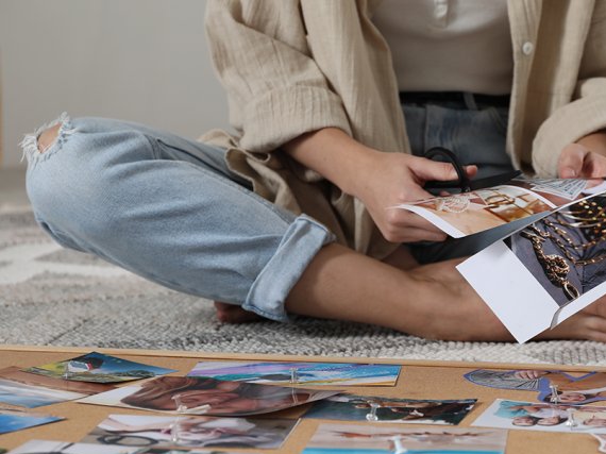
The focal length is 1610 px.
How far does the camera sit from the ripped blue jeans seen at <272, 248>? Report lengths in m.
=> Approximately 1.63 m.
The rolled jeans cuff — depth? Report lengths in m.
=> Approximately 1.63 m.
